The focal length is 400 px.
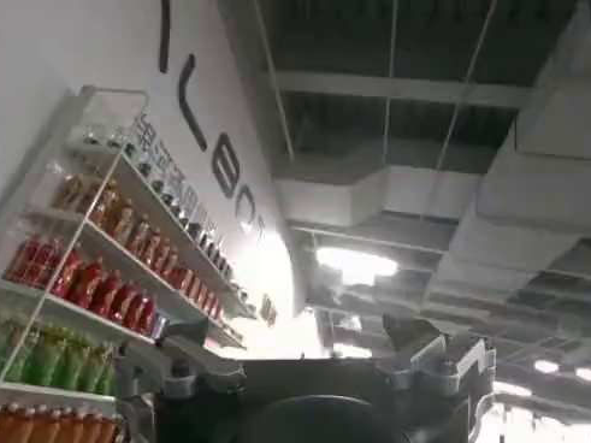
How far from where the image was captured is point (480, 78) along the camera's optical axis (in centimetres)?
306.3

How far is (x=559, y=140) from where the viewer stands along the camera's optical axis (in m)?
2.843

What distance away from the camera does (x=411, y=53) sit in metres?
3.371

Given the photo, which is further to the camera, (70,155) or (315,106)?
(315,106)

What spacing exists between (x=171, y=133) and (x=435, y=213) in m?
3.810

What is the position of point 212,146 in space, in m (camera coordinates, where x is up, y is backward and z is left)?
(0.626, -3.323, 0.698)

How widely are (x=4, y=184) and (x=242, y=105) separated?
253.4cm

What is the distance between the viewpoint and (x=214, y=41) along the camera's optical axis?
305.6 cm

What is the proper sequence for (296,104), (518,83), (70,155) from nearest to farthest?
1. (70,155)
2. (518,83)
3. (296,104)

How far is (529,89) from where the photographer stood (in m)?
2.960

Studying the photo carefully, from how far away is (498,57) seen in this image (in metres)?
3.118

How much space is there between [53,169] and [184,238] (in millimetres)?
875

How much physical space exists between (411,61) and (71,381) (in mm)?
3229

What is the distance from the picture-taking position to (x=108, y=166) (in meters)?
1.709

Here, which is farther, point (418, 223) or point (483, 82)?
point (418, 223)

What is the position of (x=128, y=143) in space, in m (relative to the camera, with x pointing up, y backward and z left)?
(0.336, -1.705, 0.728)

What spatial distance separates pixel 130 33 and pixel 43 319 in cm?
153.0

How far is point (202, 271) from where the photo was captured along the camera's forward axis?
117.13 inches

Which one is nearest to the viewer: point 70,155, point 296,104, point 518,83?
point 70,155

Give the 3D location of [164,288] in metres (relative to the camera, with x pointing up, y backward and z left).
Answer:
(-0.385, -2.260, 0.758)

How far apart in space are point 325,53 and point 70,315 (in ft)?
9.945

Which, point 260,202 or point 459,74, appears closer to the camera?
point 459,74

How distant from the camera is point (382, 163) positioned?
4833 millimetres
